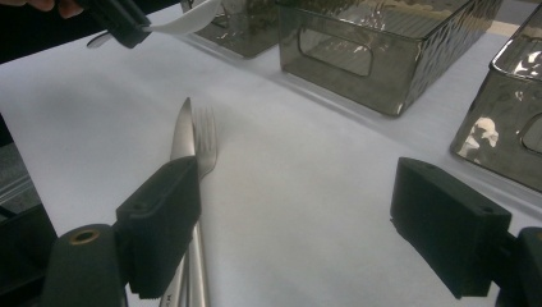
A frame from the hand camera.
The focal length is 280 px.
Query: The spoon at (x=182, y=22) is less than 11 centimetres from camera, true? True or false?
Result: false
Query: The surface at (x=468, y=70) is less than 70 centimetres from camera, true? True or false?
Result: true
Query: The metal knife at (x=182, y=137) is less than 45 centimetres from camera, true? True or false?
Result: true
